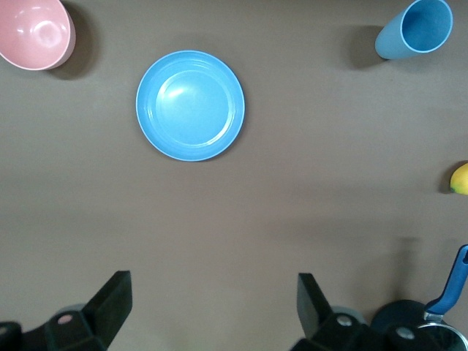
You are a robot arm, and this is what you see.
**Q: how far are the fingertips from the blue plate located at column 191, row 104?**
42.5 centimeters

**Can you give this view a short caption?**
A robot gripper over a plain surface with colourful dishes spread around it.

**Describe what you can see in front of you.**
A plain grey-beige surface holds a round blue plate, with a pink bowl in the top left corner and a blue cup lying on its side in the top right. A yellow object is partly visible at the right edge, and something with a blue handle is in the lower right. The dark fingers of your gripper show along the bottom.

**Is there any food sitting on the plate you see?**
No, it's empty.

